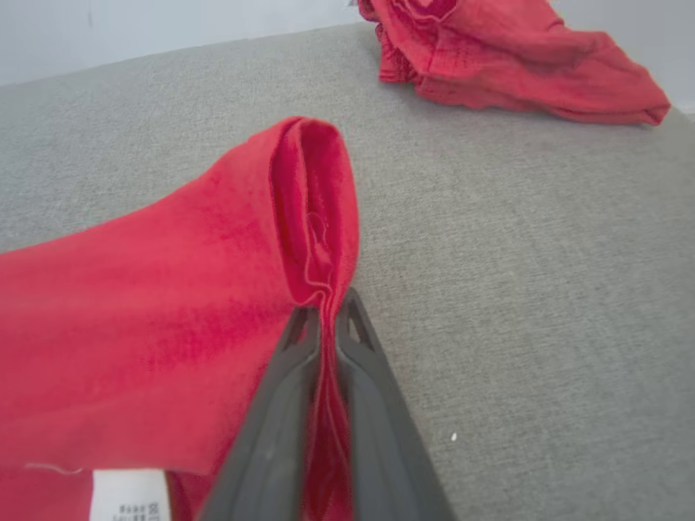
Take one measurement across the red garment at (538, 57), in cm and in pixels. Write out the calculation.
Physical size ~ 15.4 cm
Edges: (378, 39), (645, 70)
Apparent size = sqrt((645 - 378)**2 + (70 - 39)**2) = 269 px
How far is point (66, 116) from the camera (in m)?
0.24
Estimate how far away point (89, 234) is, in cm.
16.4
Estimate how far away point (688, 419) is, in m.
0.11
